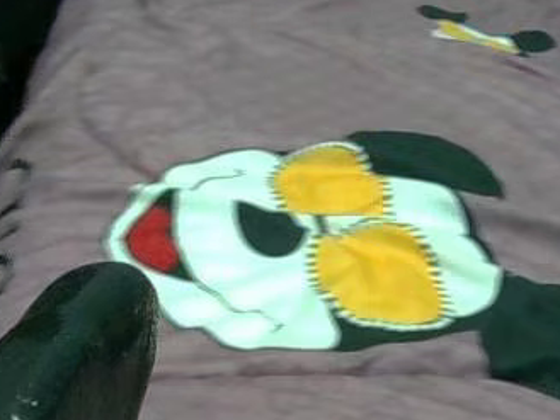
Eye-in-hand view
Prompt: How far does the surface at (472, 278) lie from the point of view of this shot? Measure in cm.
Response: About 33.4 centimeters from the camera.

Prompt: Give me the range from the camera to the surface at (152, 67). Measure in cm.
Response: Roughly 50.3 centimeters from the viewpoint.

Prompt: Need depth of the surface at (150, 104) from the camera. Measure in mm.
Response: Its depth is about 454 millimeters.

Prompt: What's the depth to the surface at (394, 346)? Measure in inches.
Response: 11.0 inches or so.

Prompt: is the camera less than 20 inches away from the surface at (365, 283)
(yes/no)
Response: yes

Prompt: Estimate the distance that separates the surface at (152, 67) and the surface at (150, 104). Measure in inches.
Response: They're about 2.3 inches apart.

